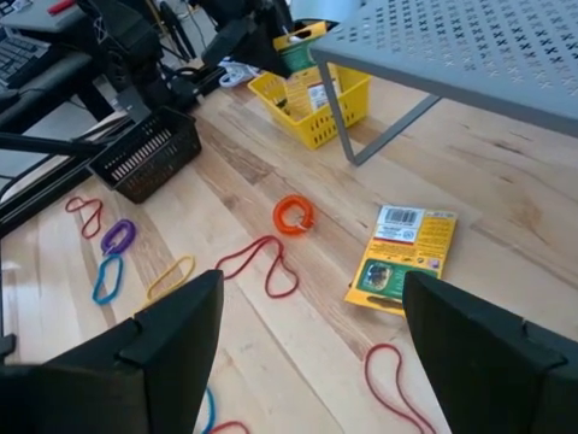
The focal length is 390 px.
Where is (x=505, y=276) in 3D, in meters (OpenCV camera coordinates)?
(0.176, 0.049, 0.322)

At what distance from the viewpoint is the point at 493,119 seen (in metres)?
0.436

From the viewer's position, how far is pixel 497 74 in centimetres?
24.6

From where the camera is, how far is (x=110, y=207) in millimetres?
585

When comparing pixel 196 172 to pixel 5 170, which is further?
pixel 5 170

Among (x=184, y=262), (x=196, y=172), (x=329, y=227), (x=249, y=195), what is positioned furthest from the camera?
(x=196, y=172)

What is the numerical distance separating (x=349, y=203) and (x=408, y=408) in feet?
0.696

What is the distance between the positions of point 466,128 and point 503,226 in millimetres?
140

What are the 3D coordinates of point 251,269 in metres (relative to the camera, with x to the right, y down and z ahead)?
(-0.041, 0.056, 0.416)

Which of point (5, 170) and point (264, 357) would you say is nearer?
point (264, 357)

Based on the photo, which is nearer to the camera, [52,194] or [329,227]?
[329,227]

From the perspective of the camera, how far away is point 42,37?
1.036 m

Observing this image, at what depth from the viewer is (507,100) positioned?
9.05 inches

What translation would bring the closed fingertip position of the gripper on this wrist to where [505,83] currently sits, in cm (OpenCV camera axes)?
(12.3, -9.9, 12.9)

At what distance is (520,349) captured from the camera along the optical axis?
0.064 m

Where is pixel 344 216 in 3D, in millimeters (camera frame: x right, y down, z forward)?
(59, -1, 419)

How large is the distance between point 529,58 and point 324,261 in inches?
9.18

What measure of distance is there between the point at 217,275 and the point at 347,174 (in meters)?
0.375

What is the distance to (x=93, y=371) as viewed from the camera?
0.150 ft

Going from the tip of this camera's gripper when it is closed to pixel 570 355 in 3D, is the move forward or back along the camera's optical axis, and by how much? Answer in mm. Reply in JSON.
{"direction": "back", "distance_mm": 47}

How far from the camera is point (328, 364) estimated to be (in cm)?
32.3

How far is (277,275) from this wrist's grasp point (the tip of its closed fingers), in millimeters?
293

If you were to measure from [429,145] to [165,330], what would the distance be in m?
0.429

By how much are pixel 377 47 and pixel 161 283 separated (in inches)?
13.02

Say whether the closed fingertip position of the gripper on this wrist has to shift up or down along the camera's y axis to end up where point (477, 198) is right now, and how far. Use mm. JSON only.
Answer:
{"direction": "up", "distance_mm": 37}

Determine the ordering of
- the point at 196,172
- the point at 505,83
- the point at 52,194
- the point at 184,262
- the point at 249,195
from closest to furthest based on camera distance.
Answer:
the point at 505,83, the point at 184,262, the point at 249,195, the point at 196,172, the point at 52,194

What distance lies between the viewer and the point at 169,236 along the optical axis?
496 millimetres
